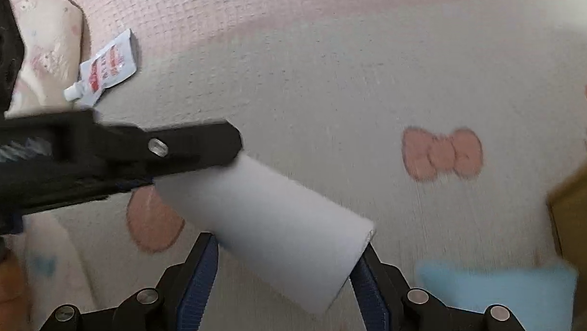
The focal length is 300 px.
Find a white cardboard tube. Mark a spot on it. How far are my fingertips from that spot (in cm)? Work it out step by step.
Where the fingertips would meet: at (280, 237), depth ≈ 12.9 cm
White cardboard tube: at (300, 241), depth ≈ 10.5 cm
Forward = object depth - fingertip depth = 10.5 - 12.9 = -2.4 cm
Right of the fingertips ≈ 0.7 cm
Down from the fingertips ≈ -0.5 cm
Distance = √(forward² + right² + down²) = √((-2.4)² + 0.7² + (-0.5)²) = 2.5 cm
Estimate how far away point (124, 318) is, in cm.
6.5
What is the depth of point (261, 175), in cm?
12.1
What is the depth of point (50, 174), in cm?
7.5
